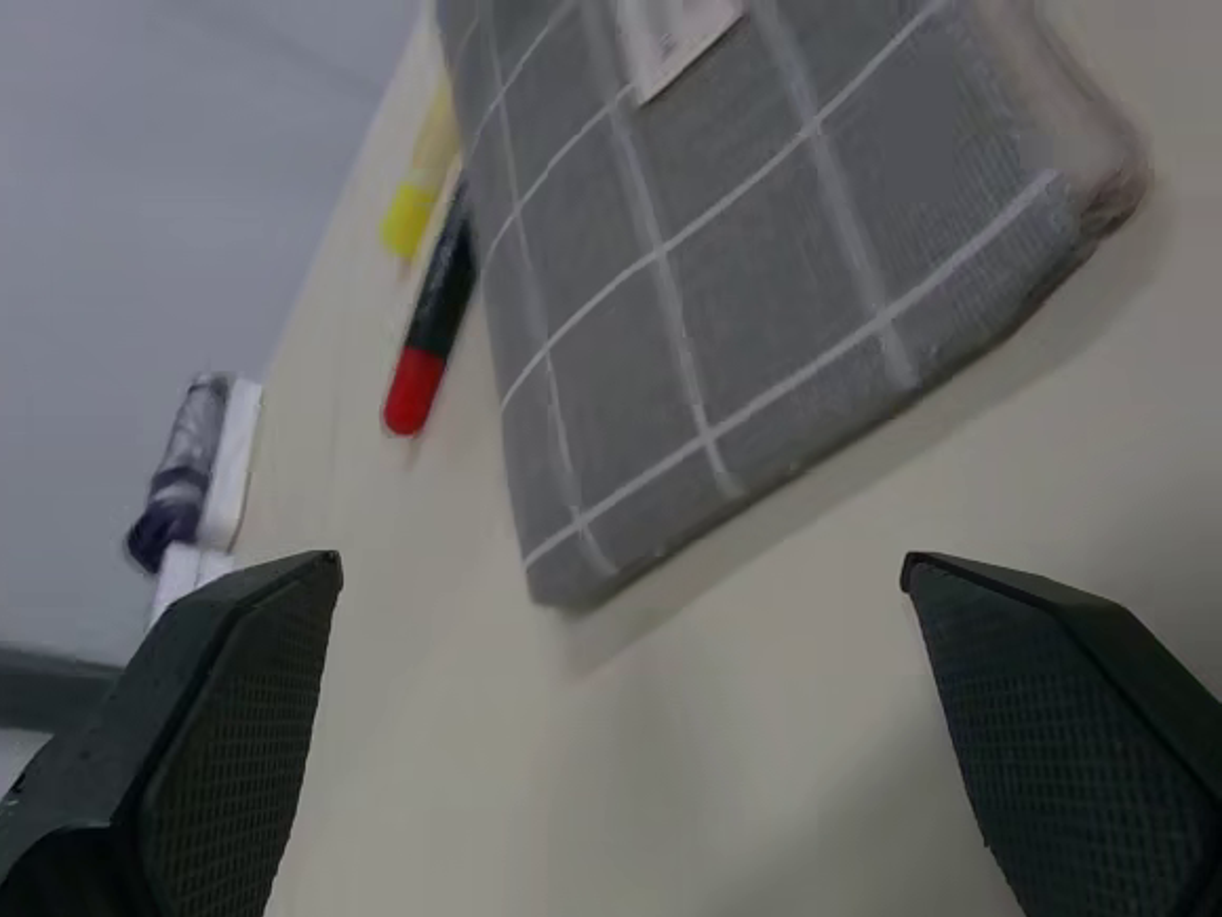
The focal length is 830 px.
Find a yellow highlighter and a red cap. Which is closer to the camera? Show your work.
Yellow highlighter: at (409, 222), depth ≈ 39.9 cm
Red cap: at (418, 369), depth ≈ 30.9 cm
Compare the depths: 30.9 < 39.9
Answer: red cap
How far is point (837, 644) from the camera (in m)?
0.109
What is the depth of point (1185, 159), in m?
0.091
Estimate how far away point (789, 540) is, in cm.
12.3
